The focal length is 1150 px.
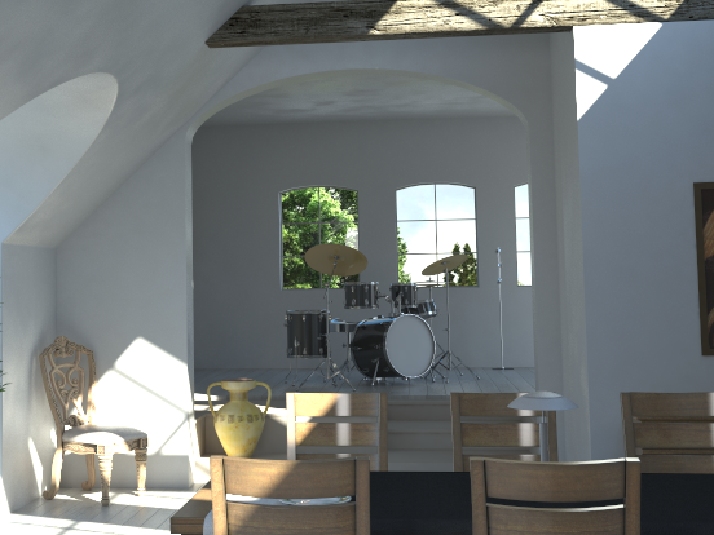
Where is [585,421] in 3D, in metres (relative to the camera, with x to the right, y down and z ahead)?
(1.41, 0.96, 7.40)

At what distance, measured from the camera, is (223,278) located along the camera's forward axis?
13.8 meters

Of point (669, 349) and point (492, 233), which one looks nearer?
point (669, 349)

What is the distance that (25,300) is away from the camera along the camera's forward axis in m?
7.96

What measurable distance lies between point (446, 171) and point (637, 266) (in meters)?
6.62

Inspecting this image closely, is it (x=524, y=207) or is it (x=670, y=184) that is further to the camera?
(x=524, y=207)

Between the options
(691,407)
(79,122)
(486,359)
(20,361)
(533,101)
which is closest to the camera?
(691,407)

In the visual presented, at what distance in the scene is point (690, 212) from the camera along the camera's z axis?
23.6ft

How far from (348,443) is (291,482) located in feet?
6.58

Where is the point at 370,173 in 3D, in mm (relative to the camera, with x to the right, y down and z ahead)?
(159, -1123, 13742)

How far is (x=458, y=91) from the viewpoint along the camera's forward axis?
1176cm

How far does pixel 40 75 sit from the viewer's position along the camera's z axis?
572cm

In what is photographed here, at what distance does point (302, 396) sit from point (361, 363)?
20.6ft

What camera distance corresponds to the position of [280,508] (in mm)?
3338

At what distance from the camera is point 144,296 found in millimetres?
8652

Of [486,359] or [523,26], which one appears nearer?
[523,26]

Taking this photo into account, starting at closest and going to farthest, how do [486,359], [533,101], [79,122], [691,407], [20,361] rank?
[691,407] < [79,122] < [20,361] < [533,101] < [486,359]

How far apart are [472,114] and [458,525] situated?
10088 millimetres

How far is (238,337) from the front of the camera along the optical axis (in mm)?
13799

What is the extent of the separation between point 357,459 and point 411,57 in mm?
5658

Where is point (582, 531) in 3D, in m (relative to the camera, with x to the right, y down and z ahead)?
(0.62, 0.73, 3.31)

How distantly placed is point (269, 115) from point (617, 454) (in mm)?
7018

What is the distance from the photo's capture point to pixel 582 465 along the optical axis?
3278 millimetres
